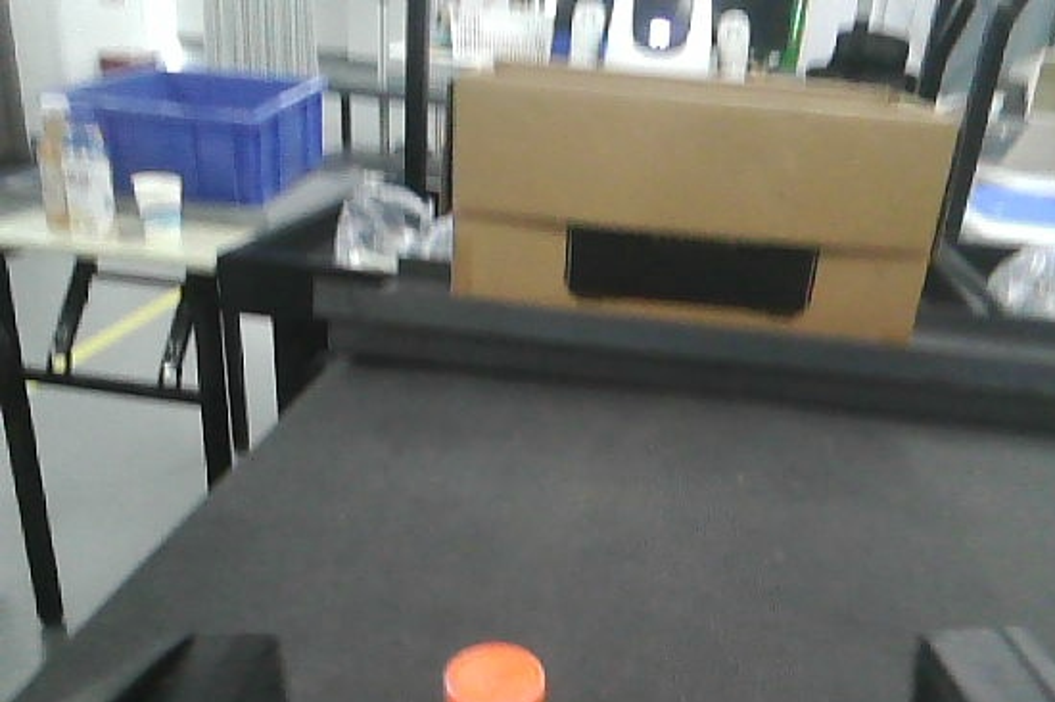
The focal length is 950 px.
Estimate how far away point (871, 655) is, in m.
0.585
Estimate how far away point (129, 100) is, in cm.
152.7
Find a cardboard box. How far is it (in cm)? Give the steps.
Position in the image: (699, 202)
Opposite edges: (454, 174), (935, 222)
Span in pixels = √((935 − 454)² + (222 − 174)²) = 483 px
Physical span ≈ 44.1 cm
Distance from the camera = focal length × physical span / span in pixels = 950 × 44.1 / 483 = 86.7 cm
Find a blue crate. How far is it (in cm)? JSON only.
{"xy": [202, 133], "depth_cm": 138.4}
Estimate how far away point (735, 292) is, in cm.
90.5
